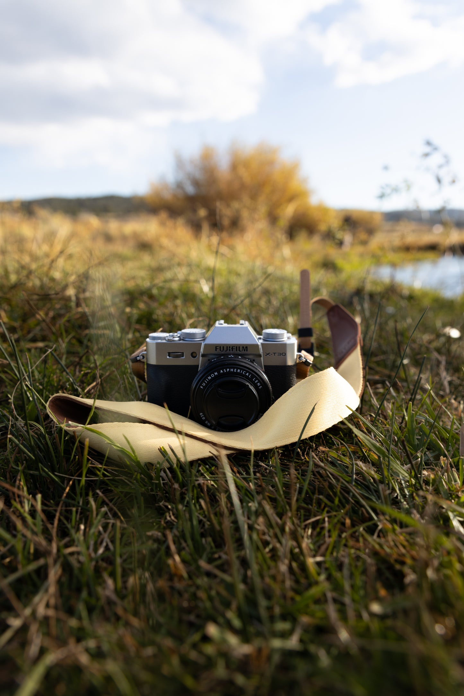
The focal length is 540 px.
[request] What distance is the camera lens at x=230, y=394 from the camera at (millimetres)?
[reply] 412mm
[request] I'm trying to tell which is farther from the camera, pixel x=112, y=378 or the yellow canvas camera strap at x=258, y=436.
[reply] pixel x=112, y=378
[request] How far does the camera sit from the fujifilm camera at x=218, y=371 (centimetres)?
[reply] 41.0cm
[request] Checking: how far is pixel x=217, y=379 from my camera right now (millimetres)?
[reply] 407mm
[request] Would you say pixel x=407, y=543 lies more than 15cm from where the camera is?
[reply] yes
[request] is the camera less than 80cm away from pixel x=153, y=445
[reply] yes
